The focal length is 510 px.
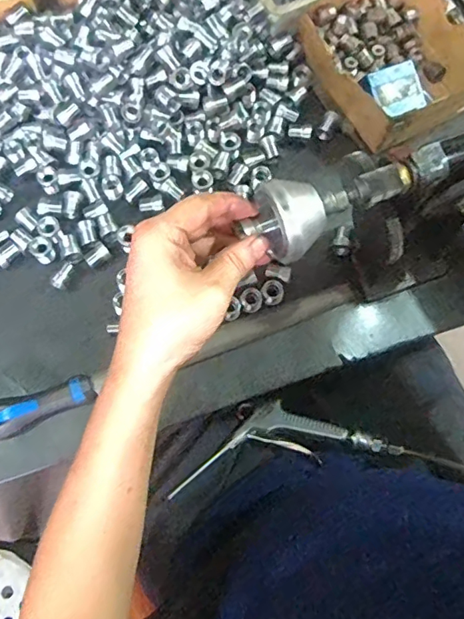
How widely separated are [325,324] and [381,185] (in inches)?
6.64

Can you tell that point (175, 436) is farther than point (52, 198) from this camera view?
Yes

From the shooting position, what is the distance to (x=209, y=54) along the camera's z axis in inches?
20.13

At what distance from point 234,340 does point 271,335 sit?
0.035 m

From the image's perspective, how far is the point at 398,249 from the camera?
382 mm

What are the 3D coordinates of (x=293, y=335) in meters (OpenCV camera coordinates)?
(0.055, 0.023, 0.469)

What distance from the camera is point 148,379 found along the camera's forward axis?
0.287m

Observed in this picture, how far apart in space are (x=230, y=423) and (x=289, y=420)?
0.069m

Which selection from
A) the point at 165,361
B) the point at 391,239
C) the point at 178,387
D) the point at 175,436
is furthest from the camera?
the point at 175,436

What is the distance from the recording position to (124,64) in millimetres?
492

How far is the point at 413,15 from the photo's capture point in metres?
0.549

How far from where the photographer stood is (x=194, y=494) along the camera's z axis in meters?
0.543

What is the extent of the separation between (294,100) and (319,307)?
22.4 cm

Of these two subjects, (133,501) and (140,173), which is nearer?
(133,501)

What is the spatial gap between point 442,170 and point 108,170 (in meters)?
0.307

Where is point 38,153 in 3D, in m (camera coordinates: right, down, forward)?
(-0.197, -0.159, 0.496)

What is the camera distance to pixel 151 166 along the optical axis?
49.7 cm

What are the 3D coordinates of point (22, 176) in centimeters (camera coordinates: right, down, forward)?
(-21.2, -13.5, 49.5)

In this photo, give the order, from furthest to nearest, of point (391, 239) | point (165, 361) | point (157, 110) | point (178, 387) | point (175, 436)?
point (175, 436)
point (157, 110)
point (178, 387)
point (391, 239)
point (165, 361)

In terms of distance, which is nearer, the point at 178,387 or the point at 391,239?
the point at 391,239

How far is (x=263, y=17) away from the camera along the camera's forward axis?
538mm

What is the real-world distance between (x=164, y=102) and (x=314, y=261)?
0.719ft

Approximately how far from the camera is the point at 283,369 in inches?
18.29
